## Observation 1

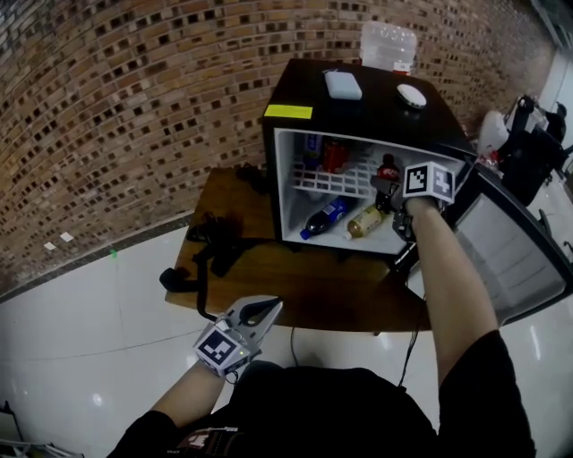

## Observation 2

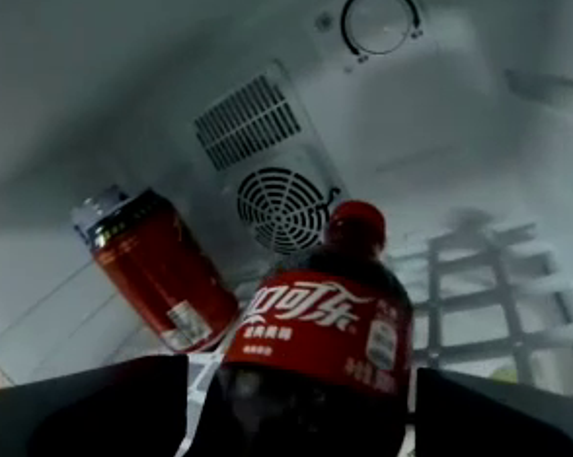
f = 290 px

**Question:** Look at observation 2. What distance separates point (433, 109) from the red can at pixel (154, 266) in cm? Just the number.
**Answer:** 21.3

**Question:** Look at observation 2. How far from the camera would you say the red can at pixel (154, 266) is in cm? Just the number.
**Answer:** 18.8

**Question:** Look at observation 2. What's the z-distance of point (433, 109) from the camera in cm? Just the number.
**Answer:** 17.3

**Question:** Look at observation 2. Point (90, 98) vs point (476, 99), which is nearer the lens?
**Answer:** point (476, 99)

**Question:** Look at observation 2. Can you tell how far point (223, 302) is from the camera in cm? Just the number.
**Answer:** 21.1

